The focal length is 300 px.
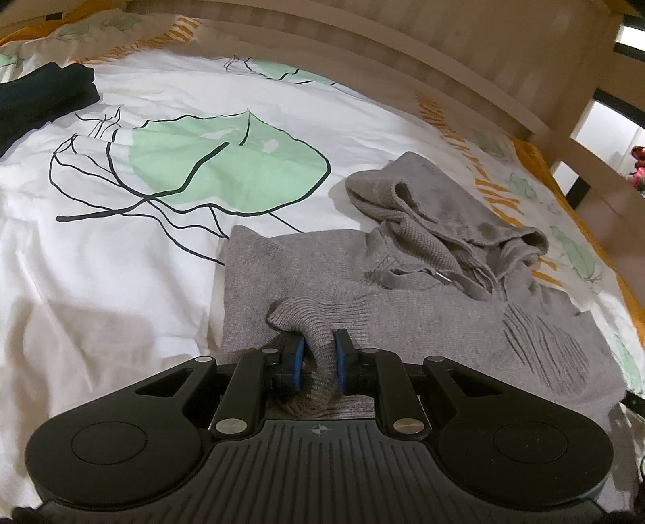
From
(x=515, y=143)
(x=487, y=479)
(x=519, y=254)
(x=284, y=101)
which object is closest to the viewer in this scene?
(x=487, y=479)

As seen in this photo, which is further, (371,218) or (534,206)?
(534,206)

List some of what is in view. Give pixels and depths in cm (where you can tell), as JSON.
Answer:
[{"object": "dark garment", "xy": [40, 100]}, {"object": "white cover", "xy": [120, 242], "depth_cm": 14.9}, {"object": "wooden bed rail", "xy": [402, 73], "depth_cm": 82.4}, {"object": "grey knitted hooded sweater", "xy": [402, 290], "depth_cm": 16.9}]

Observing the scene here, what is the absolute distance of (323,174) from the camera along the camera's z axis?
28.6cm

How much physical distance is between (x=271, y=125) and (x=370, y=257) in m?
0.265

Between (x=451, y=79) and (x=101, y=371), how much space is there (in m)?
1.164

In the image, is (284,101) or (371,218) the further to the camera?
(284,101)

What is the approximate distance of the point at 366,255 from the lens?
203mm

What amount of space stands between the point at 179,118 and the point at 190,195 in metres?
0.183

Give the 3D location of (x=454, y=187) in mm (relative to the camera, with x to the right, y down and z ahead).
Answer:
(176, -108, 353)

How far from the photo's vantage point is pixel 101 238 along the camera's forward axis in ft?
0.477

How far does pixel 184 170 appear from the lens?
0.712ft

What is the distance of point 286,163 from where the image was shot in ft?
0.881

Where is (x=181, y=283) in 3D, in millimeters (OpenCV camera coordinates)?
(-74, 7, 149)

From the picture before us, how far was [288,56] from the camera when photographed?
0.665 metres

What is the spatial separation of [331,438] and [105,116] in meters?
0.385

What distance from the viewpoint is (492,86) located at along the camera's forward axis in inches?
31.16

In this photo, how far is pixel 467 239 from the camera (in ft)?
0.885
